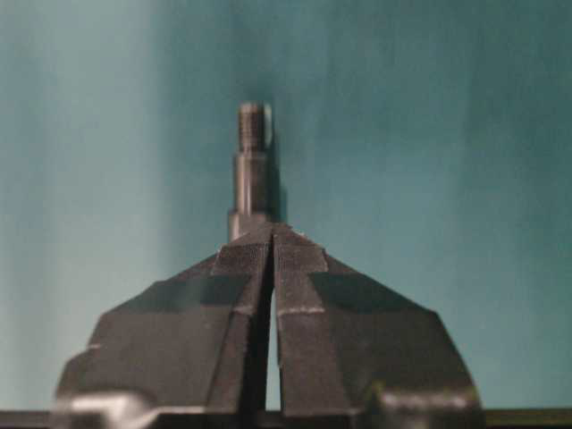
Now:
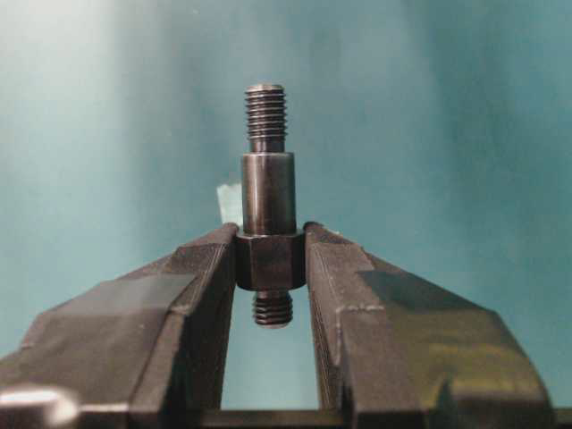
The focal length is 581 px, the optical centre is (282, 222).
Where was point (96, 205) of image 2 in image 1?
[116, 116]
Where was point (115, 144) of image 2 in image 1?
[140, 58]
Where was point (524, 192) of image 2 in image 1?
[514, 165]
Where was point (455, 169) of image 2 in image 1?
[459, 135]
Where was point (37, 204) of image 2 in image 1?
[57, 106]
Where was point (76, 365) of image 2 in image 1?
on the gripper
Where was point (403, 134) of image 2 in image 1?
[420, 94]
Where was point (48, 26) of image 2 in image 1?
out of view
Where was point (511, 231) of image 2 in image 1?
[494, 198]
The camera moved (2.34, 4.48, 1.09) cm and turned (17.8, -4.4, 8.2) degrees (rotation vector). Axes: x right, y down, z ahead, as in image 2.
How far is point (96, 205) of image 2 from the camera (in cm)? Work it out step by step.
In image 1: (116, 116)
Lens distortion: small
With the camera's turn undone = (116, 116) rotated by (-17.8, 4.4, -8.2) degrees = (164, 319)
Parallax in y = 319 - 205 = 114 px
Pixels from centre = 319 - 222 = 97 px
Depth = (focal length * move down - pixels from centre * move ahead) / parallax = (581 * 4.48 - 97 * 1.09) / 114 = (2602.88 - 105.73) / 114 = 2497.15 / 114 = 21.9 cm
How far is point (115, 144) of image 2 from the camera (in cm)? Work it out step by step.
In image 1: (140, 58)
Lens distortion: small
With the camera's turn undone = (140, 58) rotated by (-17.8, 4.4, -8.2) degrees = (182, 261)
Parallax in y = 261 - 144 = 117 px
Pixels from centre = 261 - 222 = 39 px
Depth = (focal length * move down - pixels from centre * move ahead) / parallax = (581 * 4.48 - 39 * 1.09) / 117 = (2602.88 - 42.51) / 117 = 2560.37 / 117 = 21.9 cm
